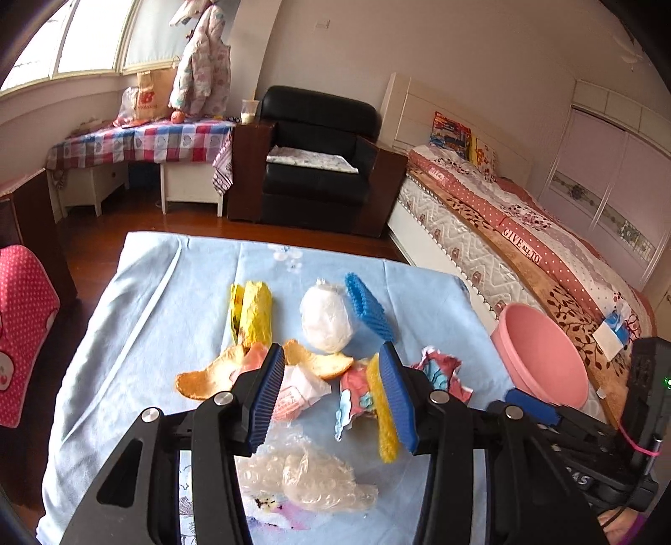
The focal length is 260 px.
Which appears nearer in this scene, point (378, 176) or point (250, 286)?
point (250, 286)

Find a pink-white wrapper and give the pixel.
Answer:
(297, 393)

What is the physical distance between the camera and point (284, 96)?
1365mm

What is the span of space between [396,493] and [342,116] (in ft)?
6.214

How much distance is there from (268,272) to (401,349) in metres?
0.192

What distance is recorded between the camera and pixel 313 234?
1.429m

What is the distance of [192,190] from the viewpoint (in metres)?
1.226

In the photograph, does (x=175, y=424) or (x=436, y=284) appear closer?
(x=175, y=424)

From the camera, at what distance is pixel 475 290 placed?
0.856 meters

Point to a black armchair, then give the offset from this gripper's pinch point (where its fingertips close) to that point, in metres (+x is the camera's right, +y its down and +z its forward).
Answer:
(314, 184), offset (-0.099, -0.545, 1.115)

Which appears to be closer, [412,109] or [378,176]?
[378,176]

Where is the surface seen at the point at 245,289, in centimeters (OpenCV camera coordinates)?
(-9.8, 0.5, 27.5)

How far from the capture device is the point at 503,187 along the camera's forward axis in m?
1.597

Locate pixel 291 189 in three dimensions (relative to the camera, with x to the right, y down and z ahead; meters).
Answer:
(-0.215, -0.485, 1.236)

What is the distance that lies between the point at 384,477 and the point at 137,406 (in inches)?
8.66

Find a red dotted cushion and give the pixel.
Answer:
(21,335)

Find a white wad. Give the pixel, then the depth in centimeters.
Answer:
(327, 318), 23.1 centimeters

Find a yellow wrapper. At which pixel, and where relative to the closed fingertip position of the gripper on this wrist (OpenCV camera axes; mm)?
(253, 315), offset (-79, -5, 114)

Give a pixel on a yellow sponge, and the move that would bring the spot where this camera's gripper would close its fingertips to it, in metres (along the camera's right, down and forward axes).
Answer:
[383, 415], offset (0.035, 0.057, 0.032)

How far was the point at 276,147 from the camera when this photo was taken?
51.85 inches

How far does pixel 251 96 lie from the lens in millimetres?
1372

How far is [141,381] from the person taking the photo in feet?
0.575

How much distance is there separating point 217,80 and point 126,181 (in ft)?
3.246
